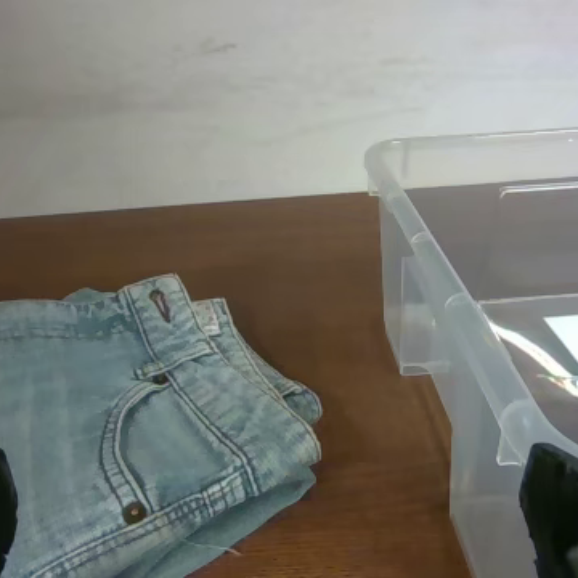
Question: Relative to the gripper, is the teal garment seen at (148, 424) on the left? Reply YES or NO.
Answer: YES

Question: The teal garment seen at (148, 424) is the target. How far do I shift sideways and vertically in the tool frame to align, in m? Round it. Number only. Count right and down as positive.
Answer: [-0.07, 0.12]

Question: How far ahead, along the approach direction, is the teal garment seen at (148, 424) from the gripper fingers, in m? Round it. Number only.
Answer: 0.16

